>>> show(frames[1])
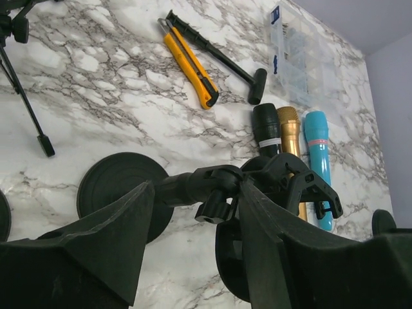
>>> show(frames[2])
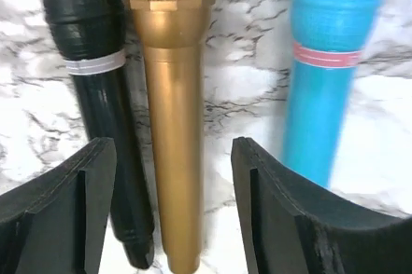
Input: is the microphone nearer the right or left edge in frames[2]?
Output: left
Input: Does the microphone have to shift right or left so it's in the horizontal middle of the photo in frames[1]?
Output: left
